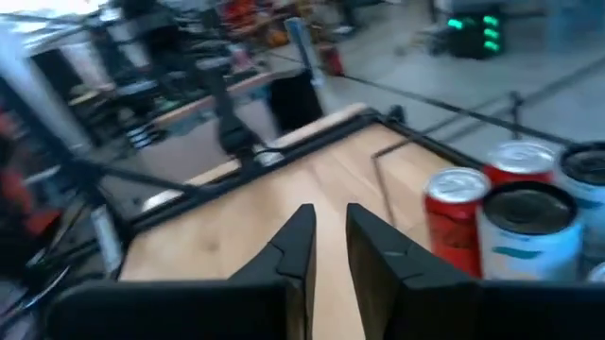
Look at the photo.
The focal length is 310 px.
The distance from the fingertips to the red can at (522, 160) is 9.9 in.
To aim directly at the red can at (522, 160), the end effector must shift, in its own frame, down.
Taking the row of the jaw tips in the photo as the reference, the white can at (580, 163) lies above it.
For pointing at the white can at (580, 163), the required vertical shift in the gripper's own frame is down.
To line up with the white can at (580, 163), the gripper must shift right.
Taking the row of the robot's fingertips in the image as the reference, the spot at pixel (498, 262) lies below it.
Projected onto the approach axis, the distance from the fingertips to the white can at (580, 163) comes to 4.8 in.
